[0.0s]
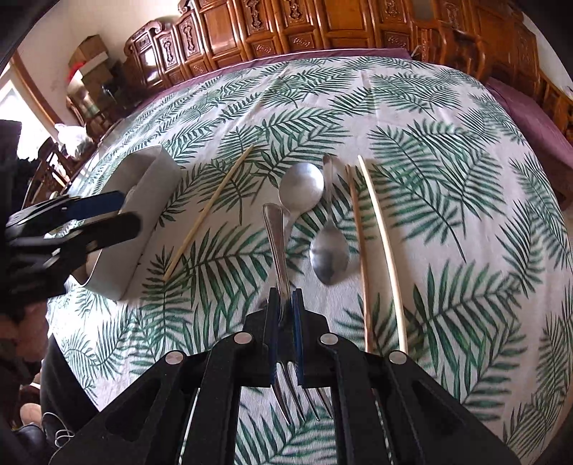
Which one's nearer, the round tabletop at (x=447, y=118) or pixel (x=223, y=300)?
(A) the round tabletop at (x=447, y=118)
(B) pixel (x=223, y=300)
B
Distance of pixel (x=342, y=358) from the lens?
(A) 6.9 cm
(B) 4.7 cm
A
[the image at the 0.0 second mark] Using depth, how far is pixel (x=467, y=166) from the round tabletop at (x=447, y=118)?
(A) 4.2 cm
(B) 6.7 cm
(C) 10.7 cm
C
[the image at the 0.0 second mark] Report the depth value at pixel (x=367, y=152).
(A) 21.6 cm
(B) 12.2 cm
A
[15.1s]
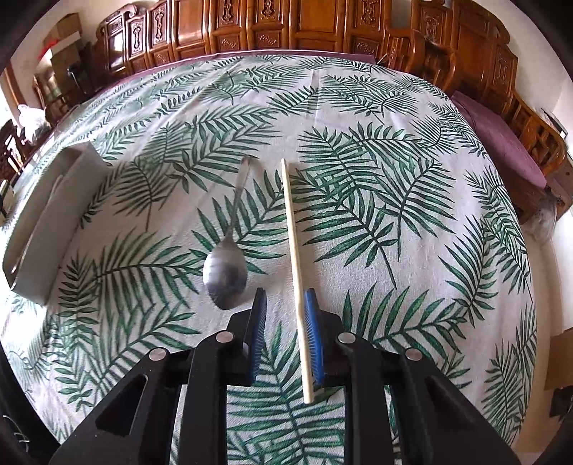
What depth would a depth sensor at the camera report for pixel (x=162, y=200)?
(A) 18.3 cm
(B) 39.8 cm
A
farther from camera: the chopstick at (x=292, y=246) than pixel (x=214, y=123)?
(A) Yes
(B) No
B
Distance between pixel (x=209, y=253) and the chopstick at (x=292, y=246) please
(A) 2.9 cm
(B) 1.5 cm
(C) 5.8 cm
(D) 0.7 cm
C
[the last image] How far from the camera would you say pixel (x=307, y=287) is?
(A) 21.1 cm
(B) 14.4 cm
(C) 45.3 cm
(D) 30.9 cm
B
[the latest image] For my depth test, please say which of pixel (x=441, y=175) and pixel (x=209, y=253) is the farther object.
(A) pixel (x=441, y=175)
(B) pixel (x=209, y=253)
A
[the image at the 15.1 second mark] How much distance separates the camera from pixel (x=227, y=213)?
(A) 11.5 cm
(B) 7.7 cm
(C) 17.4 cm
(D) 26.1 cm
C
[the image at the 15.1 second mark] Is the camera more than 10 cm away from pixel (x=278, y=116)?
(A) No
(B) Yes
B
